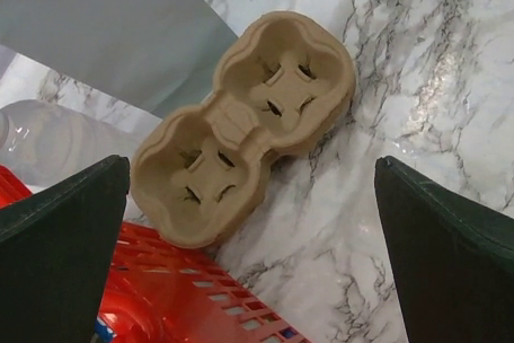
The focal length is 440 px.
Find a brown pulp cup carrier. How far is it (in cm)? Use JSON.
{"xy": [284, 81], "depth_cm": 40.6}
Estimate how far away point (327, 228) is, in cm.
39.3
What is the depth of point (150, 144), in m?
0.38
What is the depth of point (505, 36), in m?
0.39
